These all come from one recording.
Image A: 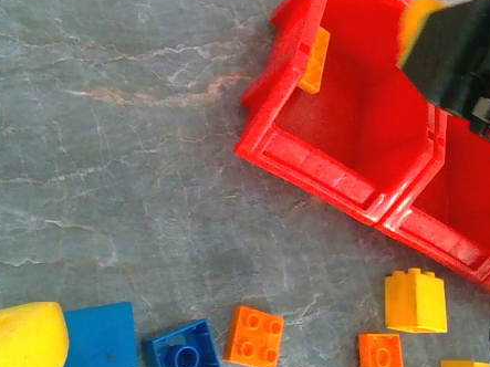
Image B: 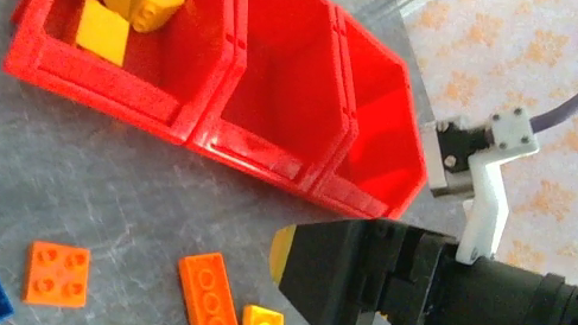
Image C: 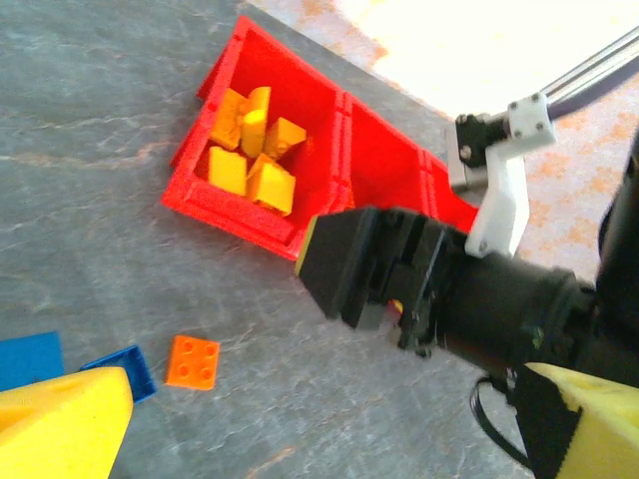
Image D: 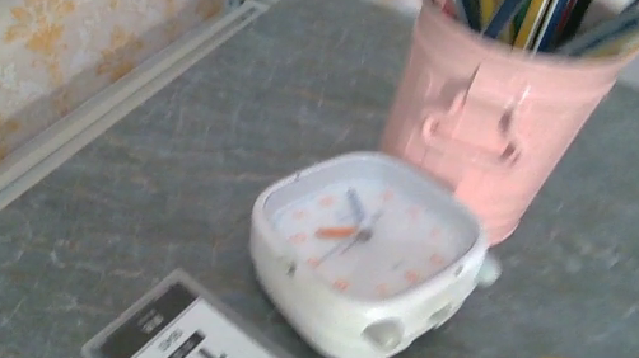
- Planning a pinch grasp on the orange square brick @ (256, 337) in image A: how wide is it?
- 3 cm wide.
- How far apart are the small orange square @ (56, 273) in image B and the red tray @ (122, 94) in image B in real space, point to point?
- My estimate is 11 cm.
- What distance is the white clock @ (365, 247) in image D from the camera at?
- I'd say 22 cm.
